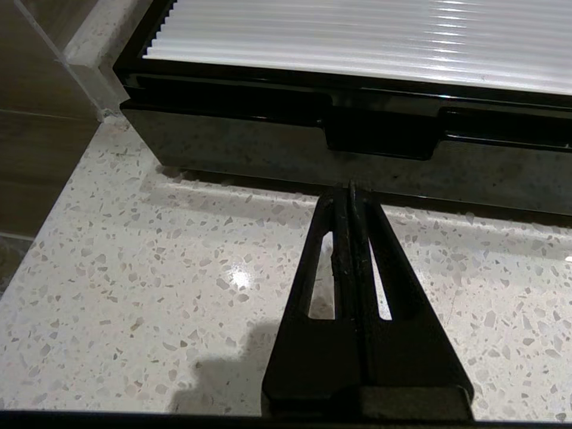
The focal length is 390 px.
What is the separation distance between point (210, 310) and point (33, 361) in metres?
0.079

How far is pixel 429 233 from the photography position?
181mm

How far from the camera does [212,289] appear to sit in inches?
7.12

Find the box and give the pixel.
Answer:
[398, 148]

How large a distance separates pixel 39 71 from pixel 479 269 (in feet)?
0.789

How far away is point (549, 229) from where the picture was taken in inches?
6.88

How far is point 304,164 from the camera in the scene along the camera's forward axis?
173 millimetres

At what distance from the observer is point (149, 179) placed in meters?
0.215

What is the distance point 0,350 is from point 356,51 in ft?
0.652

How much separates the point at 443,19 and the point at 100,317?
195 mm

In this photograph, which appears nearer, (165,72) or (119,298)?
(165,72)

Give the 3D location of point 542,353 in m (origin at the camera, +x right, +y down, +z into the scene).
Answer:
(0.105, 0.057, 0.150)

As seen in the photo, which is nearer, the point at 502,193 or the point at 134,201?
the point at 502,193

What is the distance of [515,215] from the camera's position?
17.9 cm

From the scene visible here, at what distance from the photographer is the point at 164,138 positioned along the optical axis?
0.583ft

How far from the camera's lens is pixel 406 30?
0.151 metres

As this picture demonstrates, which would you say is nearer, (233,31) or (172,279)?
(233,31)

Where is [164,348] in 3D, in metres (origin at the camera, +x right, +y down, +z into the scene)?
(-0.052, 0.058, 0.171)
